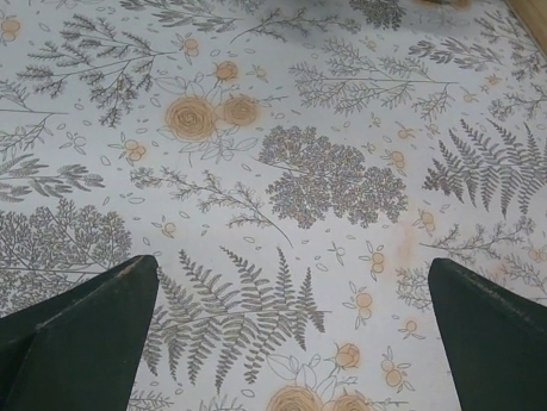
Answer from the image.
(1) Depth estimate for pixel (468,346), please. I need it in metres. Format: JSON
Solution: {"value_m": 0.115}
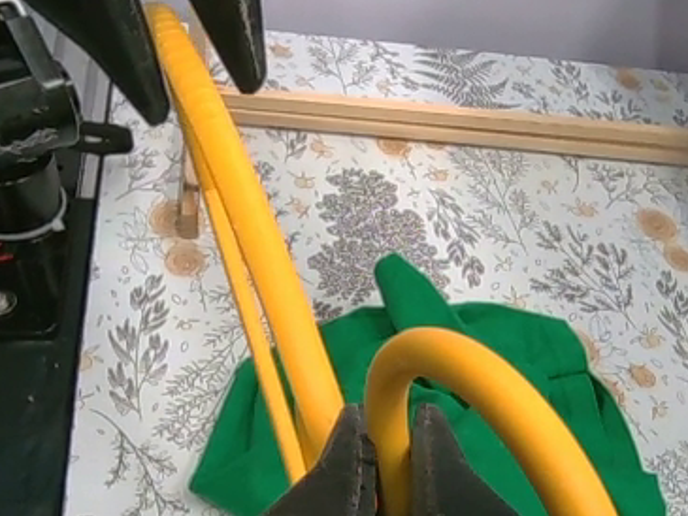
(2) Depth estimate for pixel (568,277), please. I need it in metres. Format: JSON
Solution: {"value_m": 0.577}
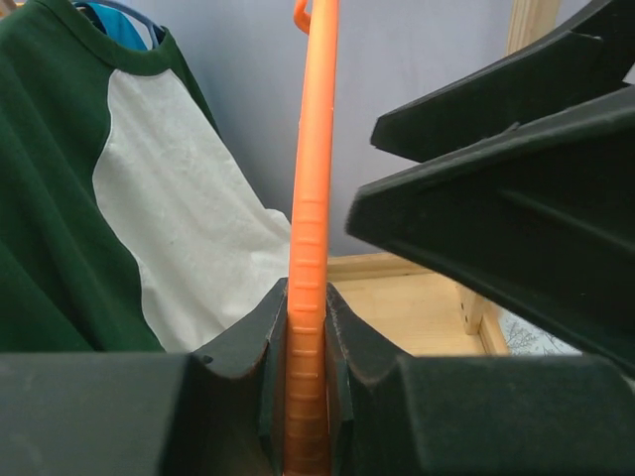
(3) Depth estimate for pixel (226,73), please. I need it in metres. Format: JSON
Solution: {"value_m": 0.589}
